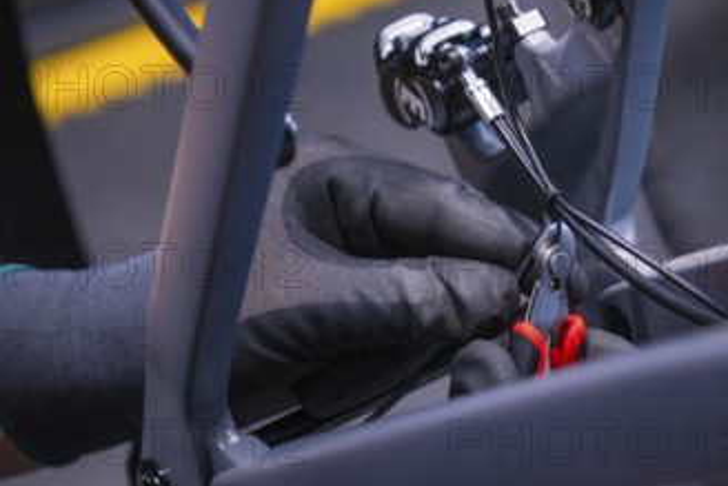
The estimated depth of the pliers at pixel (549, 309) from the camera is 928 mm.
